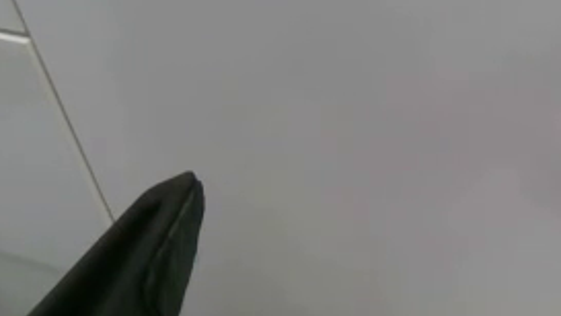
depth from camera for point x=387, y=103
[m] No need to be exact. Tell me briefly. In camera coordinates, point x=387, y=103 has a depth of 0.32 metres.
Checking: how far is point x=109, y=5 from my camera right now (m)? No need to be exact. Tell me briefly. In this image, the depth of point x=109, y=5 is roughly 0.36 metres.
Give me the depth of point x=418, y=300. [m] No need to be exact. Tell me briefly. The distance between the lens and point x=418, y=300 is 0.40 metres.
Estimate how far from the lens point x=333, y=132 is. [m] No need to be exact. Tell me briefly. Point x=333, y=132 sits 0.34 metres from the camera.
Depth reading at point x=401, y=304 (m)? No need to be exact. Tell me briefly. Measured from the camera, point x=401, y=304 is 0.41 metres away.
